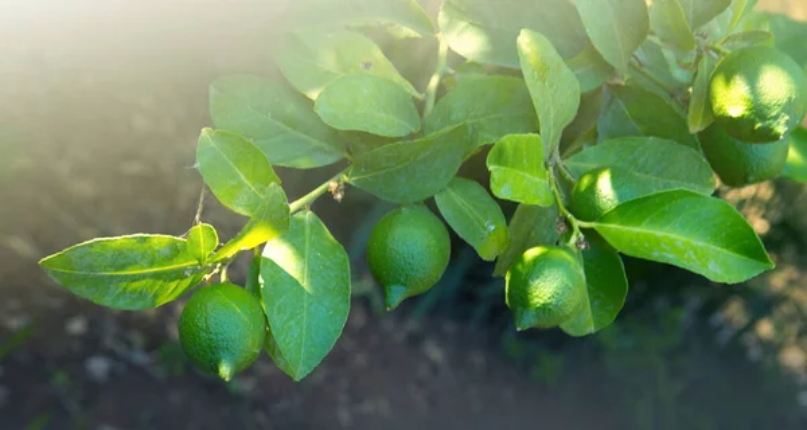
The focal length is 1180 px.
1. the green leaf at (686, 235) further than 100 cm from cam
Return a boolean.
False
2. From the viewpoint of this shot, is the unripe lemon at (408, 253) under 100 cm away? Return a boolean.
True
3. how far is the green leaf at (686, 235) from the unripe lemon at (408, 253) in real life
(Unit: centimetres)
14.2
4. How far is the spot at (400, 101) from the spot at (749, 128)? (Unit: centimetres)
18.3
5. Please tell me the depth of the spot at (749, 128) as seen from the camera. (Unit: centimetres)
60.8
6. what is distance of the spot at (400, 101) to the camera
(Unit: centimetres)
63.5
